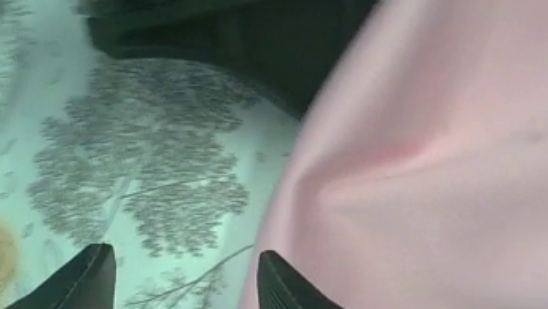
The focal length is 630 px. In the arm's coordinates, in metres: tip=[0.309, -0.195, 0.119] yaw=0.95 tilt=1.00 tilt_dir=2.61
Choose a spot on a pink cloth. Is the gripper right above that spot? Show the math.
Pink cloth: at (486, 164)
Spot straight below the gripper: (219, 259)
Offset right in the image ~ 0.096 m
Offset up in the image ~ 0.033 m
Image right, in the arm's axes = (cos(yaw), sin(yaw)) = (cos(0.95), sin(0.95)) = (0.582, 0.813)
Image up, in the arm's axes = (-sin(yaw), cos(yaw)) = (-0.813, 0.582)
Move = offset right * image right + offset up * image up = 0.096 * (0.582, 0.813) + 0.033 * (-0.813, 0.582) = (0.029, 0.097) m
New position = tip + move = (0.309, -0.195) + (0.029, 0.097) = (0.338, -0.098) m
Length of the move = sqrt(0.029**2 + 0.097**2) = 0.101 m
Lined up (within 0.02 m)? 0.101 >= 0.02, so no
